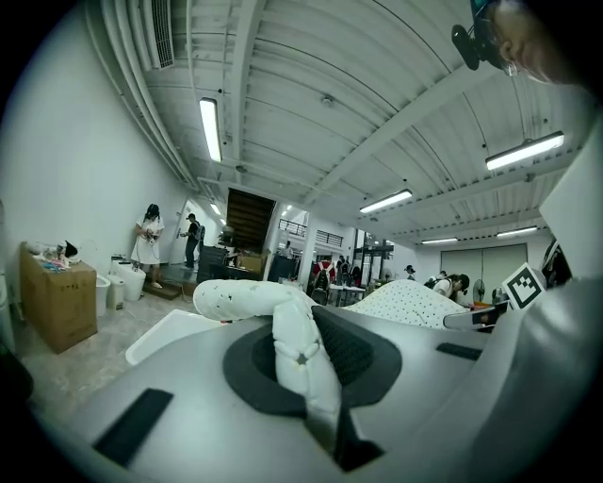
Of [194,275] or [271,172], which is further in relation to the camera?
[194,275]

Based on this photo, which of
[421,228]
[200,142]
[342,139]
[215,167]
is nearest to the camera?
[342,139]

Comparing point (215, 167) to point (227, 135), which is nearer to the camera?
point (227, 135)

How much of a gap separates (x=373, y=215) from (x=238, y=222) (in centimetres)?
391.9

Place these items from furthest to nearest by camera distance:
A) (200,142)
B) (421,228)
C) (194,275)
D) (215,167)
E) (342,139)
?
(421,228) → (194,275) → (215,167) → (200,142) → (342,139)

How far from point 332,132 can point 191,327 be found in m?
2.475

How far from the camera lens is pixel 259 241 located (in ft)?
14.646

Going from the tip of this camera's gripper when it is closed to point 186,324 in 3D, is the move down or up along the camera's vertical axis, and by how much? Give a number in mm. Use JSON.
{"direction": "down", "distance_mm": 571}

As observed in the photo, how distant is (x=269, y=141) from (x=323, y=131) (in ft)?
2.760

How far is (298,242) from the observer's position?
4.486 m

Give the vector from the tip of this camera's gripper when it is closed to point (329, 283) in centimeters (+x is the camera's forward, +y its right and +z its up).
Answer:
(274.2, 50.4, -86.9)

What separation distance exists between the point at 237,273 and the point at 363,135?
292.0 centimetres

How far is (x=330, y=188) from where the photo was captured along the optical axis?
293.5cm

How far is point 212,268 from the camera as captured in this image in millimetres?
2236

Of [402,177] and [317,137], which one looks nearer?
[317,137]

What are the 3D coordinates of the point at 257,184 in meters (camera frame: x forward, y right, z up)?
(3.150, -1.109, 1.295)

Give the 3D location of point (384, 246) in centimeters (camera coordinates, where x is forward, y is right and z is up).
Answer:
(496.6, 303.7, -28.8)

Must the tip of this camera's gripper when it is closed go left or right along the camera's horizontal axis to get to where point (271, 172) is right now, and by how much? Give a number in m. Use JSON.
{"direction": "left", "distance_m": 0.582}

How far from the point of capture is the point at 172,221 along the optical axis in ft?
9.433

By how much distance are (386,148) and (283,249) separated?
11.477 feet

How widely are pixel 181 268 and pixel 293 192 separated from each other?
3.719 meters

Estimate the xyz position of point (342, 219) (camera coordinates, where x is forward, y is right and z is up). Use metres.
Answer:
(4.041, 1.103, 0.577)

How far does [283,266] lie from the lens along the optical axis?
3358mm

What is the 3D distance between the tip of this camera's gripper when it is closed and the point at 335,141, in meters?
2.172

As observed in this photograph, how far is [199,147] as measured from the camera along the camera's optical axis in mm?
2038

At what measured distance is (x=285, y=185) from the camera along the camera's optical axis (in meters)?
3.158

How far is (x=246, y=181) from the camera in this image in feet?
10.125
